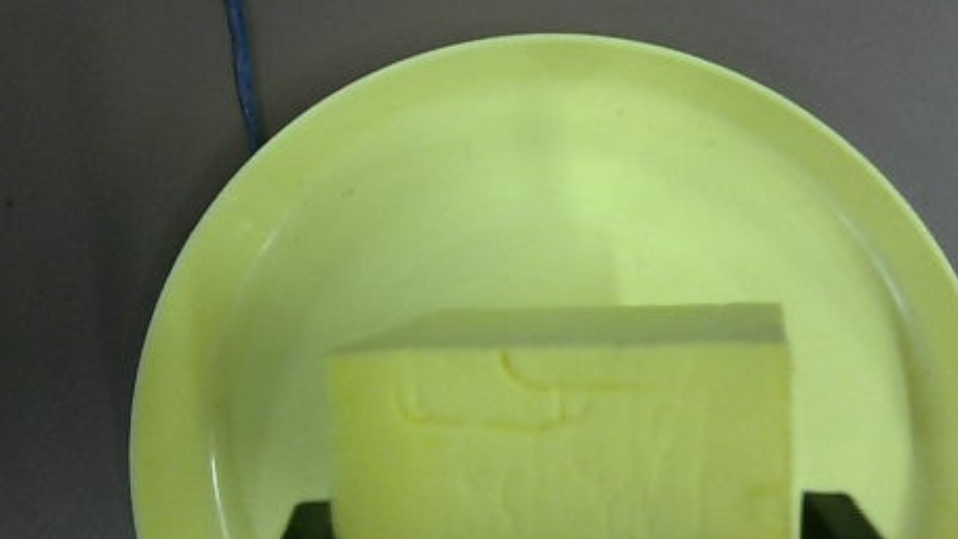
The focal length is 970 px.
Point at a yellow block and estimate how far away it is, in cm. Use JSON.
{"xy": [563, 491], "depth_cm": 13.9}
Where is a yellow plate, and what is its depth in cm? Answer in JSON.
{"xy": [238, 310], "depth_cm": 24.5}
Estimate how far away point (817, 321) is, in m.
0.23
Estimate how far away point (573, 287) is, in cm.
23.7
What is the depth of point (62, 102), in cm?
26.1
